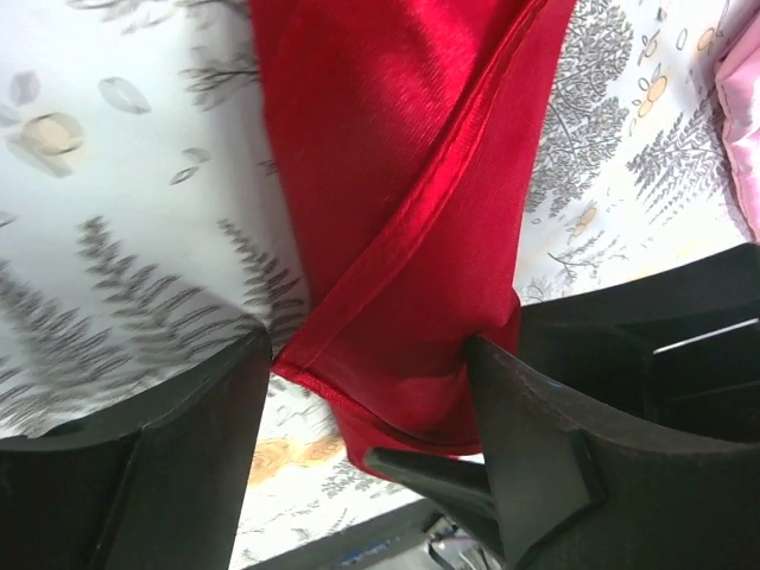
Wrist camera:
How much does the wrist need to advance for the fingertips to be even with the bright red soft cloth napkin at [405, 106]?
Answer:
About 0.4 in, forward only.
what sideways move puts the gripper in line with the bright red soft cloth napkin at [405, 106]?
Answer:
Approximately 0.3 in to the right.
